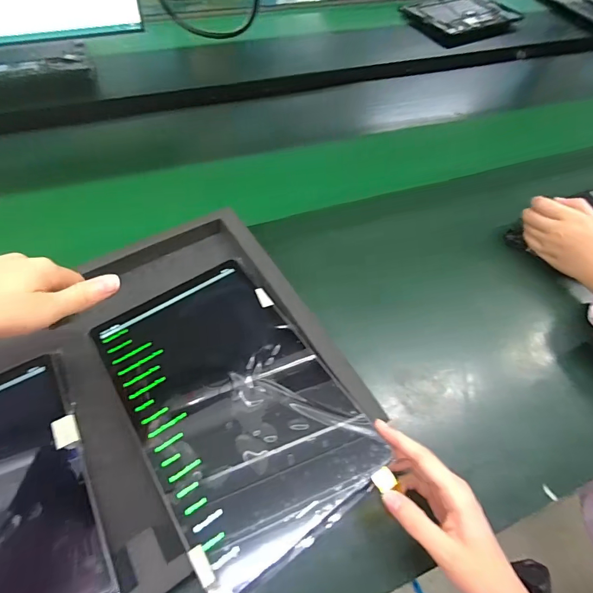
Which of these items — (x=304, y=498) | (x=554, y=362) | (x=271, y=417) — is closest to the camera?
(x=304, y=498)

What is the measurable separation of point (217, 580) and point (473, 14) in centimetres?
119.0

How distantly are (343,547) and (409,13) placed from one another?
1087mm

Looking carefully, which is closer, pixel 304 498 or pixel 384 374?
pixel 304 498

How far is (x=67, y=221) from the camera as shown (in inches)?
38.93

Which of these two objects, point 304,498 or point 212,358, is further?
point 212,358

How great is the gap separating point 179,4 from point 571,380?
3.641 feet

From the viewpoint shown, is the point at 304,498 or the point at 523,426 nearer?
the point at 304,498

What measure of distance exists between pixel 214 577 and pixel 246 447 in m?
0.086

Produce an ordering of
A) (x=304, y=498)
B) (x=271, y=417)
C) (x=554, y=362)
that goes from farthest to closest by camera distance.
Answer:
(x=554, y=362) > (x=271, y=417) > (x=304, y=498)

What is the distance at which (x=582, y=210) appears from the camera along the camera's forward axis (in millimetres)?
490

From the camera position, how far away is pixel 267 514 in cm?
29.5

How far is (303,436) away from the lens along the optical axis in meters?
0.328

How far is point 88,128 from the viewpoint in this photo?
90.0 cm

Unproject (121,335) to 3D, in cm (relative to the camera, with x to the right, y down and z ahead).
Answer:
(-17.1, 3.7, 37.1)

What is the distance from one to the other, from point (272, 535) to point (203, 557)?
0.050 metres

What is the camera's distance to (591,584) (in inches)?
36.38

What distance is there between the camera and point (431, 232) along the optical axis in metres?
0.563

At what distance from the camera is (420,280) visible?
0.549 m

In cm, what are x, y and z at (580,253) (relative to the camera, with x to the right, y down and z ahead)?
(34.1, -5.2, 47.5)

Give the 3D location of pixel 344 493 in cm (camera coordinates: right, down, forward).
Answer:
(3.7, 15.3, 30.9)

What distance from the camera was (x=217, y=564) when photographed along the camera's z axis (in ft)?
0.899
